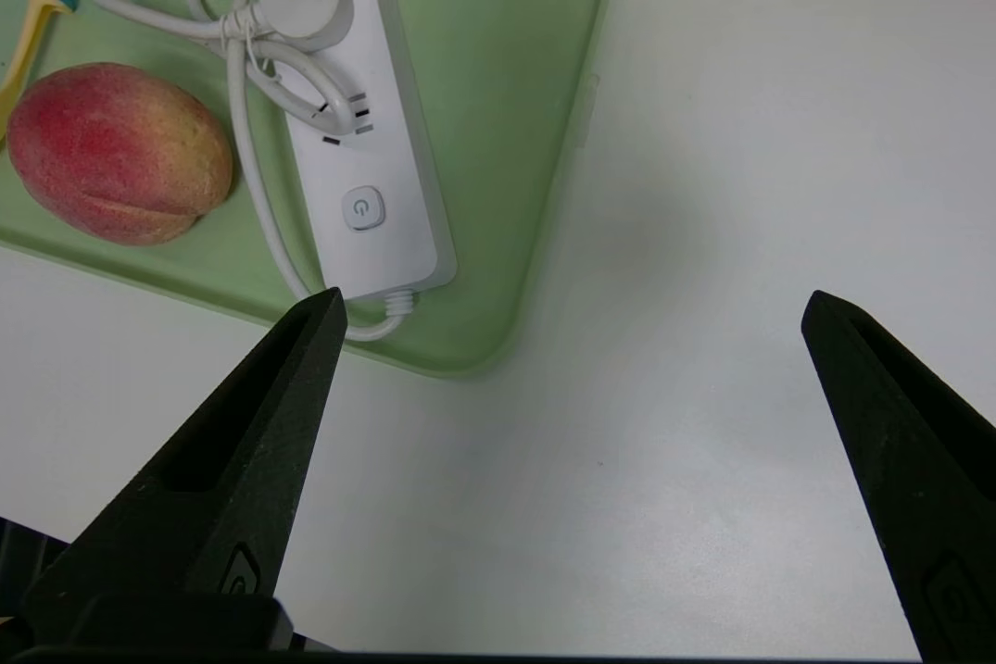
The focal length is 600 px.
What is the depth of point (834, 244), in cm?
23.8
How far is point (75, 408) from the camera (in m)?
0.303
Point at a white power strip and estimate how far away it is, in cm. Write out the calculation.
Position in the image: (369, 174)
Edge pixels: (297, 164), (425, 135)
Size in pixels = sqrt((425 - 297)^2 + (164 - 135)^2) = 131 px
Actual size: about 5.3 cm
Distance = focal length * actual size / size in pixels = 600 * 5.3 / 131 = 24.3 cm
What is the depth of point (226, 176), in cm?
26.0
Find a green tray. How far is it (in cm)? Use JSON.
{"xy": [500, 49], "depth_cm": 25.5}
